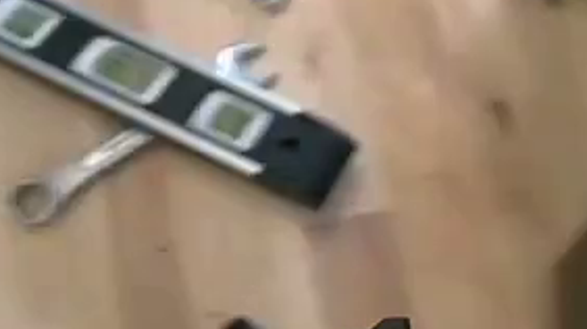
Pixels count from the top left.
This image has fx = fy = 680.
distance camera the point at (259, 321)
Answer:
about 0.315 m
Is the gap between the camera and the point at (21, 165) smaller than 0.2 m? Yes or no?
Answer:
no
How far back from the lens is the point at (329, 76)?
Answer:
about 0.362 m
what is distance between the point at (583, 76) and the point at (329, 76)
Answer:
about 0.139 m
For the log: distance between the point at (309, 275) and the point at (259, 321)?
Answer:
about 0.031 m
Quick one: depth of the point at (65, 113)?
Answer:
about 0.363 m
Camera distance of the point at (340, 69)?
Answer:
about 0.363 m
